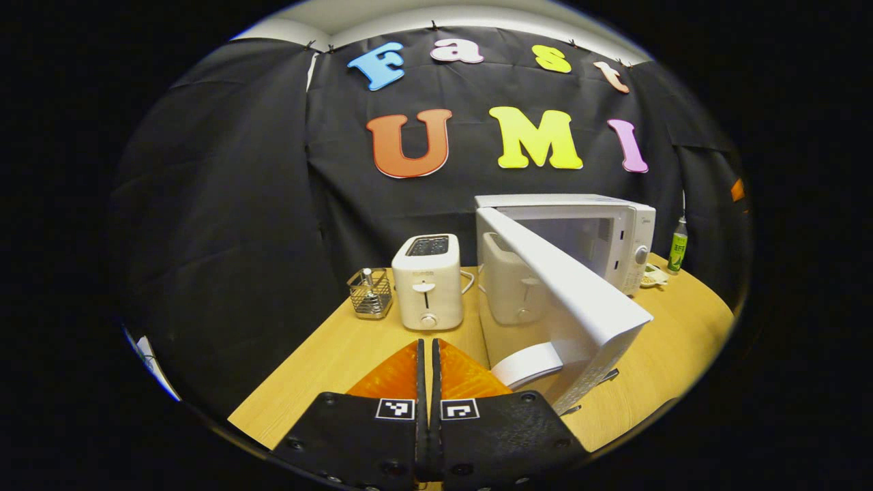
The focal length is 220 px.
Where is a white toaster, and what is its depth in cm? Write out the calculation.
Location: (425, 264)
Edge pixels: (395, 285), (459, 280)
Size in the image = sqrt((459 - 395)^2 + (285 - 280)^2) = 64 px
True size: about 10.8 cm
Distance from the camera = focal length * true size / size in the image = 220 * 10.8 / 64 = 37.1 cm
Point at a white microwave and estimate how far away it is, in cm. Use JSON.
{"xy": [595, 226], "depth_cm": 39.6}
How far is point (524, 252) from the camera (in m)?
0.150
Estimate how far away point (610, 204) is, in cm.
31.3
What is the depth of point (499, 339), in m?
0.224
